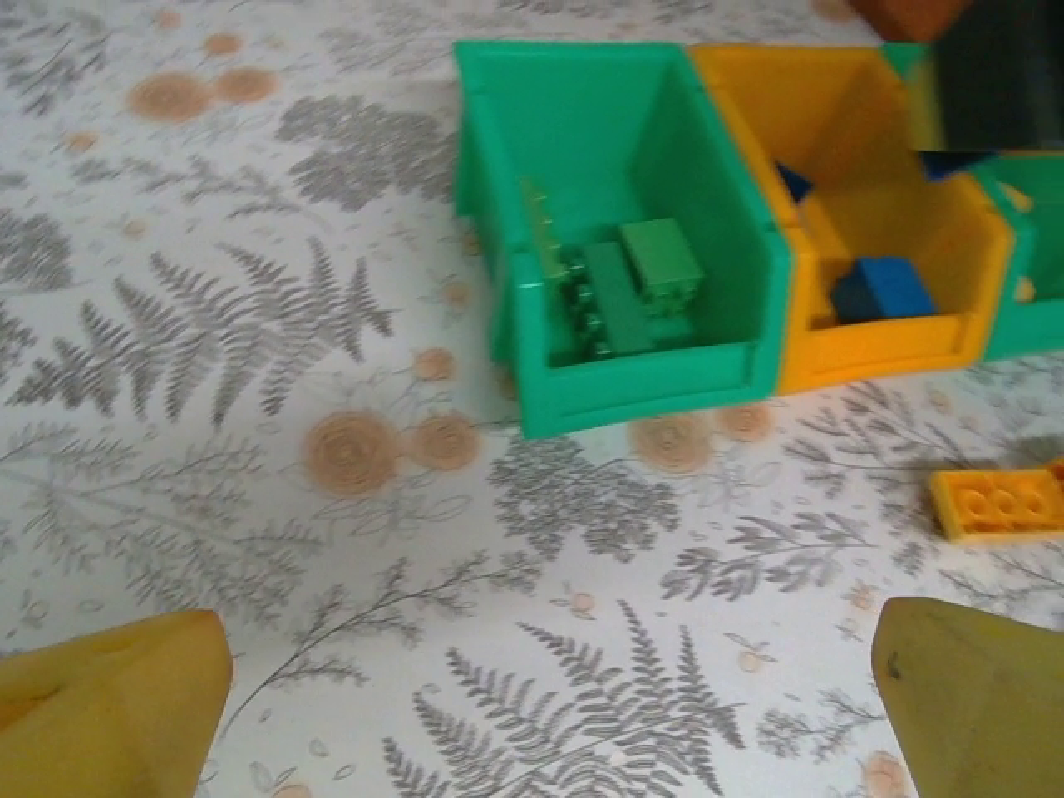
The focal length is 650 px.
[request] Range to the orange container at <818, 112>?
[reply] About 38.1 centimetres.
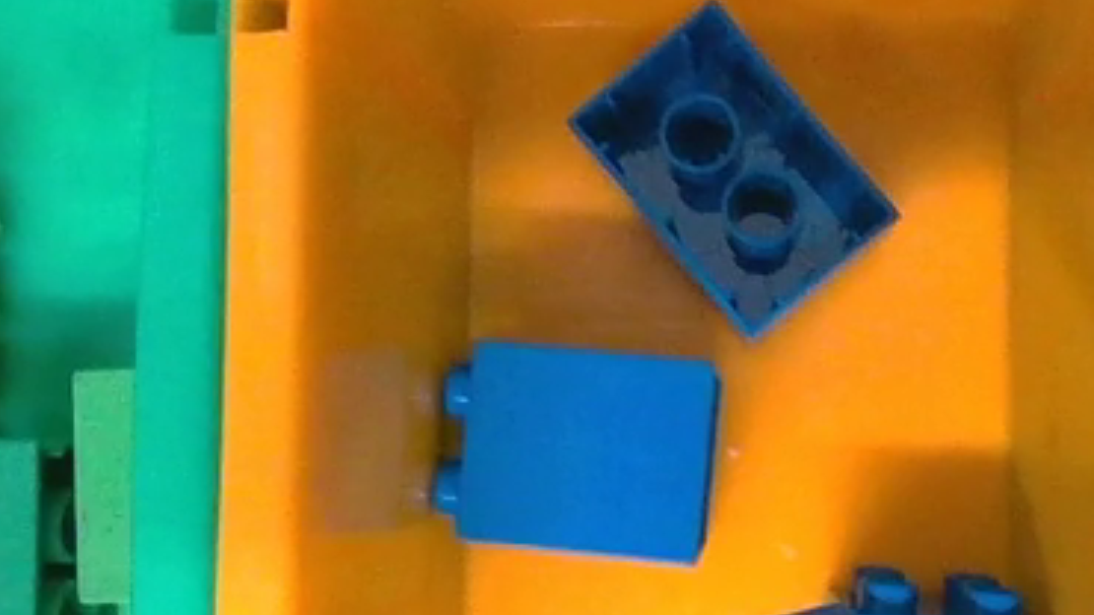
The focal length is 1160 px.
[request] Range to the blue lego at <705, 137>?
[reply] About 19.7 centimetres.
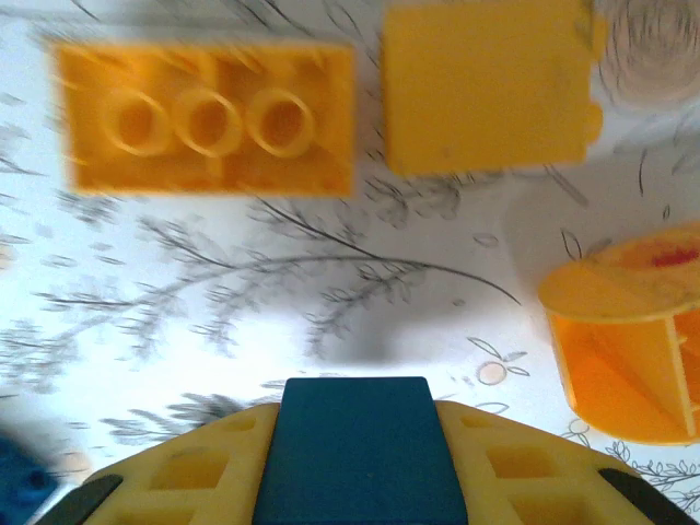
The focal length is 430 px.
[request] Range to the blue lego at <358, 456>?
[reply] About 7.7 centimetres.
